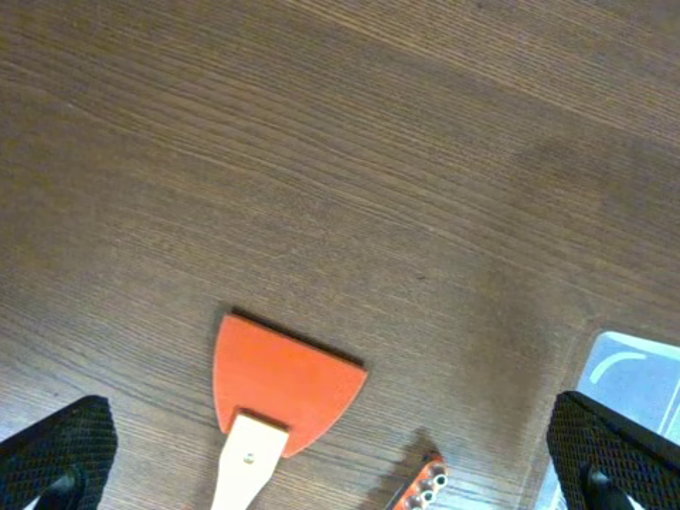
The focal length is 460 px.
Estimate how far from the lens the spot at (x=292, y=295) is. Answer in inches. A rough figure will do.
12 inches.
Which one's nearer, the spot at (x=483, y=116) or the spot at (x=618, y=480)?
The spot at (x=618, y=480).
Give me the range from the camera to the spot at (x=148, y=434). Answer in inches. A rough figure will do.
12 inches.
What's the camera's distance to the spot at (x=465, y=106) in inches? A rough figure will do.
11 inches.
